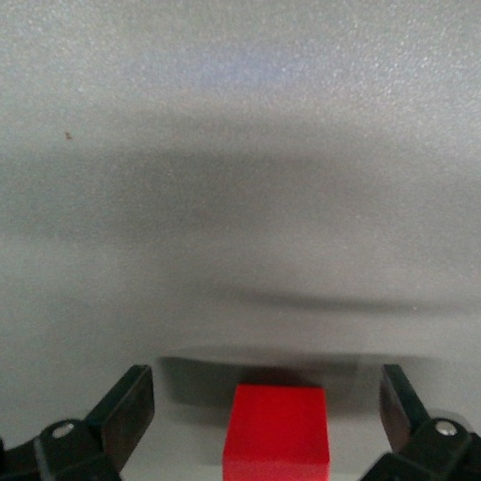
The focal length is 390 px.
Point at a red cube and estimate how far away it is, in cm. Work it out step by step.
Position in the image: (278, 433)
Edge pixels: (227, 432), (327, 432)
Apparent size = 327 - 227 = 100 px
Actual size ~ 3.4 cm
Distance = focal length * actual size / apparent size = 390 * 3.4 / 100 = 13.3 cm
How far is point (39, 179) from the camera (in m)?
0.131
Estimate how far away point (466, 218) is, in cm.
13.4
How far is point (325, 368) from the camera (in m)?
0.152
